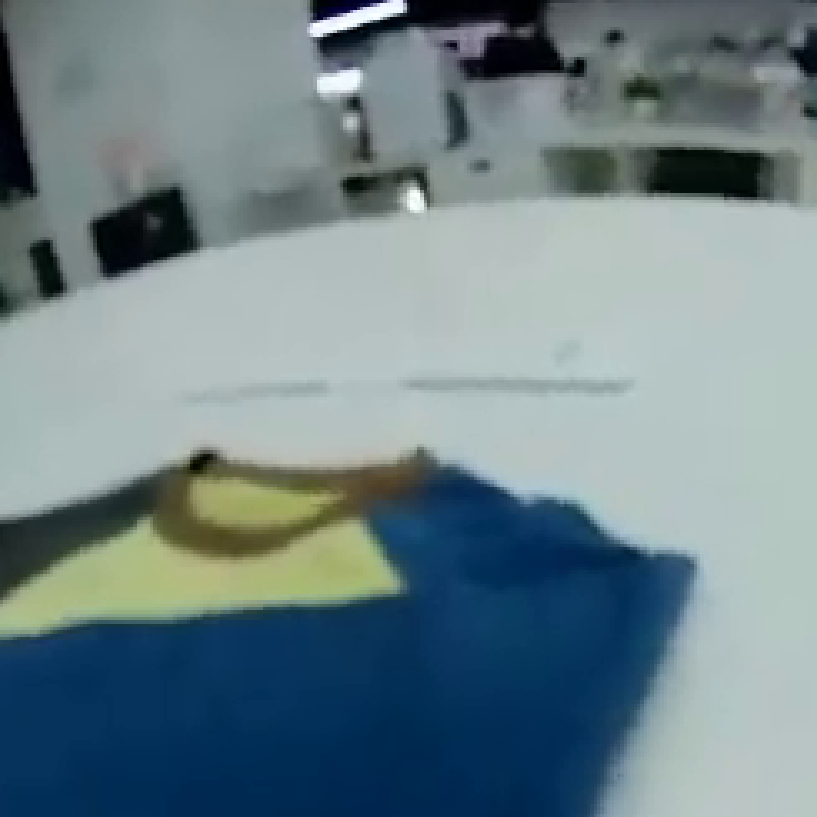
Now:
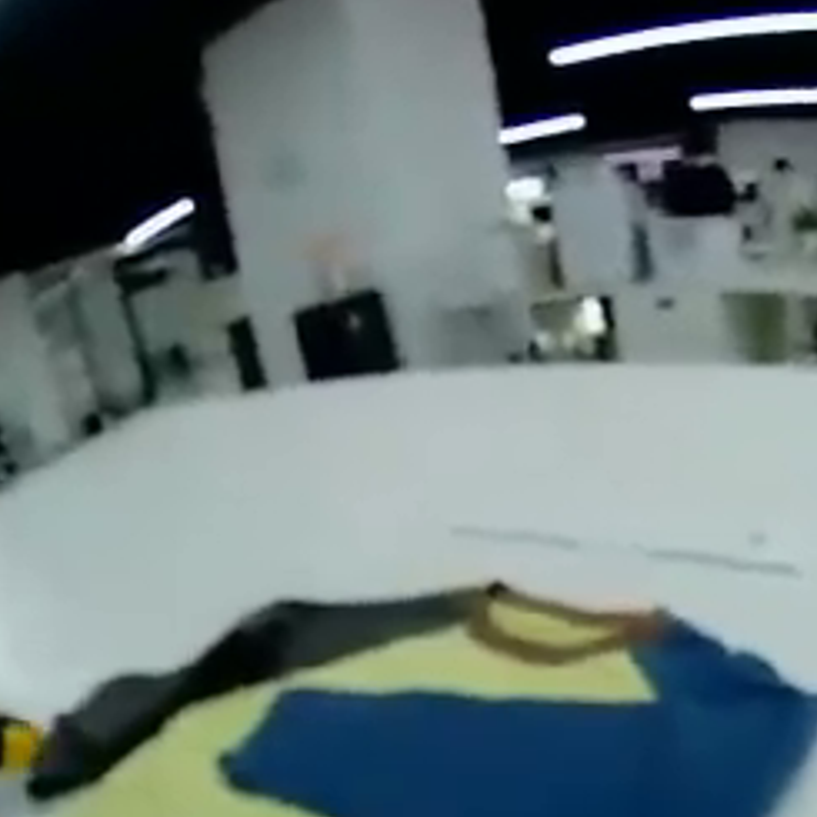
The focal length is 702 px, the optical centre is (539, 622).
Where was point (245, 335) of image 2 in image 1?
[46, 255]
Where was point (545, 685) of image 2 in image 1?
[246, 587]
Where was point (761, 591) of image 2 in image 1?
[576, 419]
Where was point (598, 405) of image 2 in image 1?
[387, 251]
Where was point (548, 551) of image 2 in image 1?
[289, 402]
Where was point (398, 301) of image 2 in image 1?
[198, 196]
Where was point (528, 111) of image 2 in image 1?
[344, 0]
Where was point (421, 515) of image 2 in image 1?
[154, 393]
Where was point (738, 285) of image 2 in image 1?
[561, 141]
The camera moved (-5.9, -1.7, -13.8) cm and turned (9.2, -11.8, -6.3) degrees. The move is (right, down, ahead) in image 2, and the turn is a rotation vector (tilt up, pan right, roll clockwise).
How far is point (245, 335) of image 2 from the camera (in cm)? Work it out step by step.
In image 1: (46, 255)
Lens distortion: too large to triangulate
Estimated depth ≈ 311.2 cm
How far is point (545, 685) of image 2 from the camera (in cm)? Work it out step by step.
In image 1: (246, 587)
Lens distortion: too large to triangulate
Estimated depth ≈ 39.0 cm
